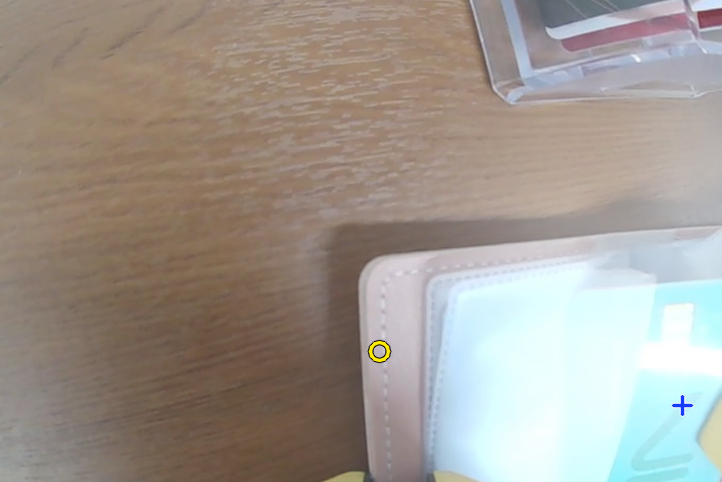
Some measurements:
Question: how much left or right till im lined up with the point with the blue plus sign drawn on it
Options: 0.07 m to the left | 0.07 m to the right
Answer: 0.07 m to the right

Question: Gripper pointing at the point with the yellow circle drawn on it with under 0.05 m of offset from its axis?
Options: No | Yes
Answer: Yes

